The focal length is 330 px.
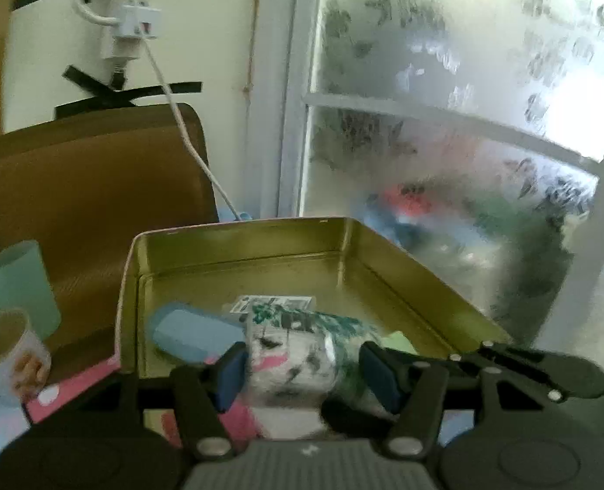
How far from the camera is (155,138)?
15.10 inches

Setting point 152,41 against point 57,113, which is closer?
point 57,113

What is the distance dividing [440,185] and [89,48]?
508mm

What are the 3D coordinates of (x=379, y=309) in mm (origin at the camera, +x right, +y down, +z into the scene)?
(92, 76, 369)

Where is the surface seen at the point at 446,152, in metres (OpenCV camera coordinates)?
(0.195, -0.129, 0.397)

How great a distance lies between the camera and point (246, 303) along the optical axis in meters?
0.354

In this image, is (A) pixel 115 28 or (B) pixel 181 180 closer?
(A) pixel 115 28

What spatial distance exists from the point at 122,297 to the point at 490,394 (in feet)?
0.872

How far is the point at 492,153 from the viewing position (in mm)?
355

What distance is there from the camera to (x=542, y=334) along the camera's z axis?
35.8cm

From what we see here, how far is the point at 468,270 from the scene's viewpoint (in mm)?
427

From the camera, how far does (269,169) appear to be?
0.570m

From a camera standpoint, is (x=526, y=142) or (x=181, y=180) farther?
(x=181, y=180)

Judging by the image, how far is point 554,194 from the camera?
311mm

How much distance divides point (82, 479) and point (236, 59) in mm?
564

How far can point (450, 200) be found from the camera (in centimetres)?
41.5

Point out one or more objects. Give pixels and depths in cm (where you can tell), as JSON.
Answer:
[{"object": "flat card", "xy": [294, 302]}, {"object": "open pink tin box", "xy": [410, 288], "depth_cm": 36.1}, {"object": "printed paper cup", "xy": [9, 349]}, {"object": "teal cup", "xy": [22, 288]}, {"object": "green-and-white patterned tissue pack", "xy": [301, 354]}, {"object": "frosted window", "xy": [476, 127]}]

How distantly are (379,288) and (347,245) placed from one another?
88 millimetres
